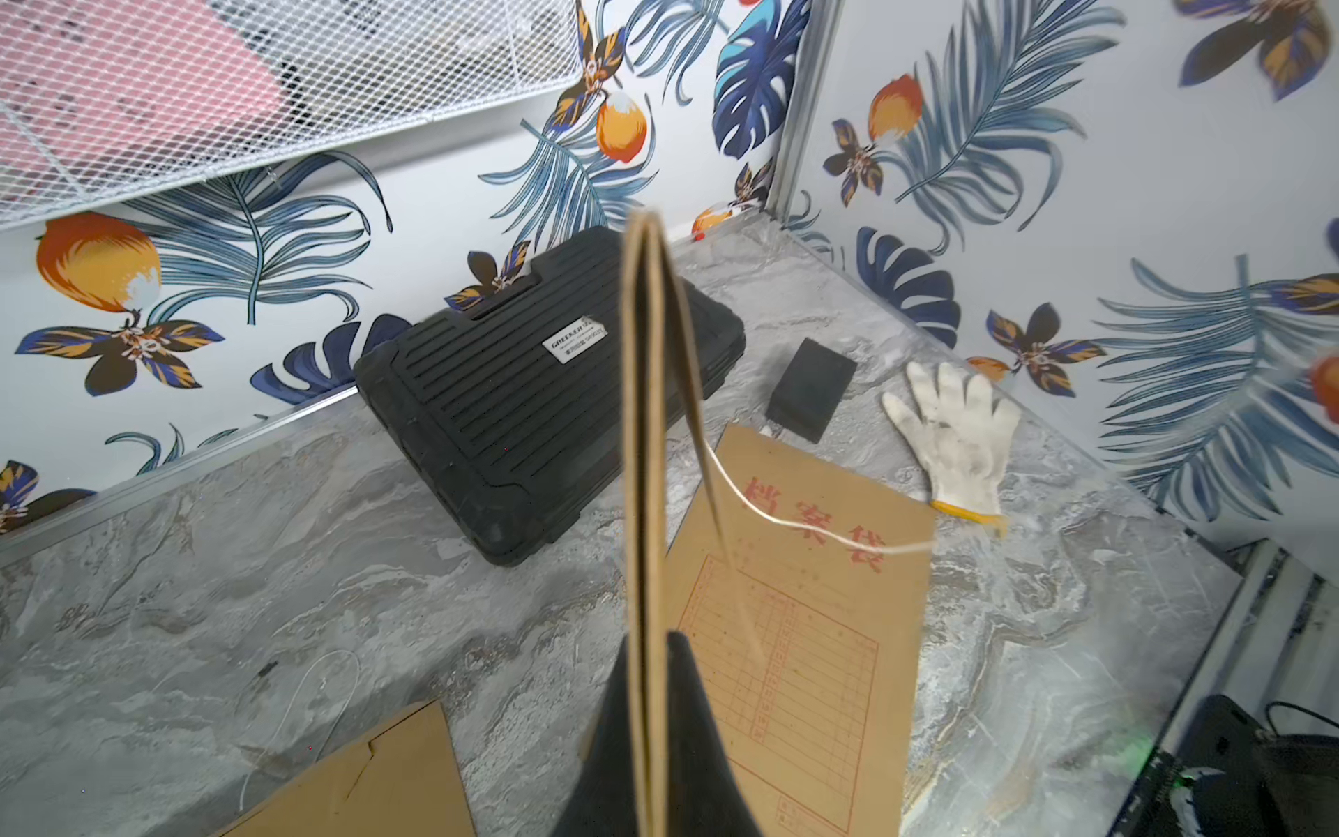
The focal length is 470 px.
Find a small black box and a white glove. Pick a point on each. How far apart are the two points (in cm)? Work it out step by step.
Small black box: at (816, 379), depth ≈ 55.5 cm
White glove: at (959, 440), depth ≈ 55.2 cm
Difference in the image plane ≈ 18.2 cm
Depth difference = 55.5 - 55.2 = 0.3 cm
Total distance = sqrt(difference in the image plane^2 + depth difference^2) = sqrt(18.2^2 + 0.3^2) = 18.2 cm
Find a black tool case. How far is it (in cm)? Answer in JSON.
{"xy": [504, 423], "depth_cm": 45.3}
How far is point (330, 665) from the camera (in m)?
0.396
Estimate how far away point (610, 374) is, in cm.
49.4
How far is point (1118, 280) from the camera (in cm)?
51.6
